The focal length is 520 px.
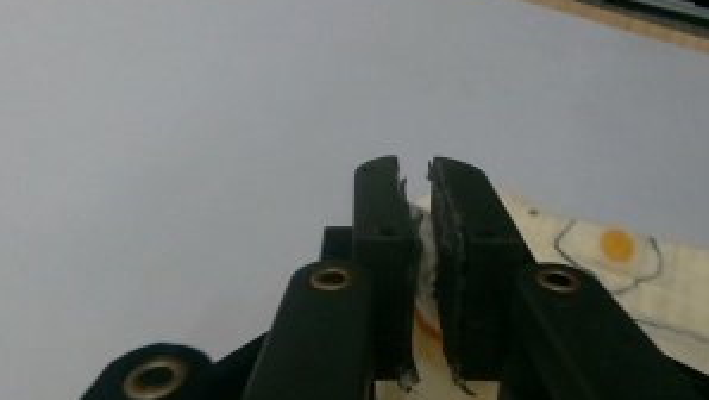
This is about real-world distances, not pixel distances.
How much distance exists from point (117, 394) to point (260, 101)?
161 mm

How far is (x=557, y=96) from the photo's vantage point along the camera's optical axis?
0.659 feet

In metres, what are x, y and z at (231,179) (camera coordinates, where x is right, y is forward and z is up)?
(-0.043, 0.186, 0.007)

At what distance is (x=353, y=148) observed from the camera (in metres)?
0.191

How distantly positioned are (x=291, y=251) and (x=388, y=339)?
8.6cm

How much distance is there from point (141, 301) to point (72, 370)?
0.026 metres

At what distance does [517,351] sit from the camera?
0.078 m

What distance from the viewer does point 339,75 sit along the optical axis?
21.4cm

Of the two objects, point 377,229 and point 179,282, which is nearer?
point 377,229

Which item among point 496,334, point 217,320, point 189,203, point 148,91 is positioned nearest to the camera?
point 496,334

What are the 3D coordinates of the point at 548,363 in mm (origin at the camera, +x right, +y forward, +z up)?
(25, 63, -21)

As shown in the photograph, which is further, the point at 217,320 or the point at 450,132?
the point at 450,132

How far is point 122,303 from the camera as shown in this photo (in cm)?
16.2

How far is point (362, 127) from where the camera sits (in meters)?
0.197

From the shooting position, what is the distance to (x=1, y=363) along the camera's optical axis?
6.07 inches

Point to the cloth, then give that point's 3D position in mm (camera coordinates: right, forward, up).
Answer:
(638, 275), at (81, 143, -21)

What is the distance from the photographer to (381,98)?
8.06 inches

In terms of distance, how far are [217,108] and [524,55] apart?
12.7cm
